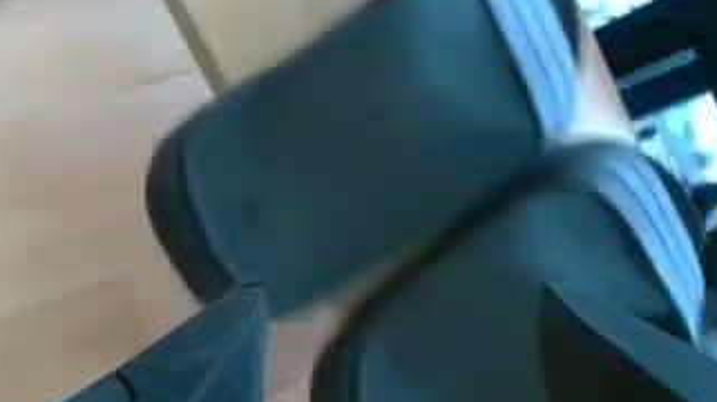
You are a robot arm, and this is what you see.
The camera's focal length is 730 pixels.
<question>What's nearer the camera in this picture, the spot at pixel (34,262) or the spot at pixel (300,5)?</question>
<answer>The spot at pixel (300,5)</answer>
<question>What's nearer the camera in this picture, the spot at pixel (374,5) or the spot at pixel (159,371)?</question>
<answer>The spot at pixel (159,371)</answer>
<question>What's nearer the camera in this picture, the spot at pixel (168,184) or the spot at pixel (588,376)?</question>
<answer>The spot at pixel (588,376)</answer>
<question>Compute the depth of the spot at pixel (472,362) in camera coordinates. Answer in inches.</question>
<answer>About 10.2 inches</answer>
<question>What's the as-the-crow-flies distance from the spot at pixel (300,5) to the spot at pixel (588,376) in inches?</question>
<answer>About 9.4 inches</answer>
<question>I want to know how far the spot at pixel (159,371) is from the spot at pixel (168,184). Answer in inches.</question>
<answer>About 6.3 inches</answer>
